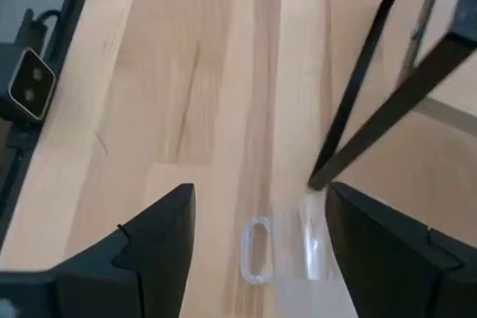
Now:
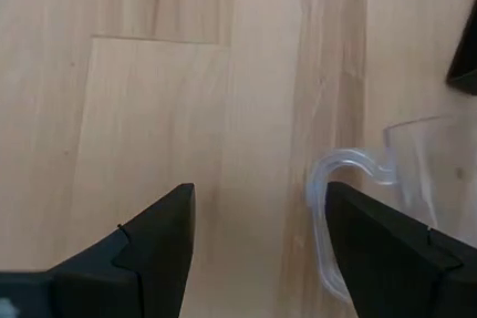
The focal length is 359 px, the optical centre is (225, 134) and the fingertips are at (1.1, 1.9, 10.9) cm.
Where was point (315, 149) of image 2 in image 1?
[246, 216]
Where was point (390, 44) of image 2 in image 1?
[283, 165]
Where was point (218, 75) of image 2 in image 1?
[204, 180]
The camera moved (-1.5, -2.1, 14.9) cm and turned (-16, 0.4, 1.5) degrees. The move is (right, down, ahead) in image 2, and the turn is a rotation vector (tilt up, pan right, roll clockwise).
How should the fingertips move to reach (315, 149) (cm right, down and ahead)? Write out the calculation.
In image 1: (246, 216)
Lens distortion: small
Corrected for the turn = (246, 216) rotated by (16, -0.4, -1.5) degrees = (244, 114)
Disparity in x = 244 - 315 = -71 px
Pixels from centre = 244 - 225 = 19 px
Depth = (focal length · move right - pixels from centre · move ahead) / disparity = (359 · (-1.5) - 19 · 14.9) / (-71) = (-538.5 - 283.1) / (-71) = -821.6 / (-71) = 11.6 cm
Right of the camera = (x - centre x) · depth / focal length = (315 - 225) · 11.6 / 359 = 2.9 cm
Down from the camera = (y - centre y) · depth / focal length = (149 - 134) · 11.6 / 359 = 0.5 cm
Offset = (right, down, depth) - fingertips = (2.9, 0.5, 11.6) - (1.1, 1.9, 10.9) = (1.8, -1.4, 0.7) cm
Between the fingers? maybe
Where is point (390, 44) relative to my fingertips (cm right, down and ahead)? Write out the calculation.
In image 1: (283, 165)
Lens distortion: small
Corrected for the turn = (283, 165) rotated by (16, -0.4, -1.5) degrees = (281, 62)
Disparity in x = 281 - 390 = -109 px
Pixels from centre = 281 - 225 = 56 px
Depth = (focal length · move right - pixels from centre · move ahead) / disparity = (359 · (-1.5) - 56 · 14.9) / (-109) = (-538.5 - 834.4) / (-109) = -1372.9 / (-109) = 12.6 cm
Right of the camera = (x - centre x) · depth / focal length = (390 - 225) · 12.6 / 359 = 5.8 cm
Down from the camera = (y - centre y) · depth / focal length = (44 - 134) · 12.6 / 359 = -3.2 cm
Offset = (right, down, depth) - fingertips = (5.8, -3.2, 12.6) - (1.1, 1.9, 10.9) = (4.7, -5.1, 1.7) cm
Between the fingers? no
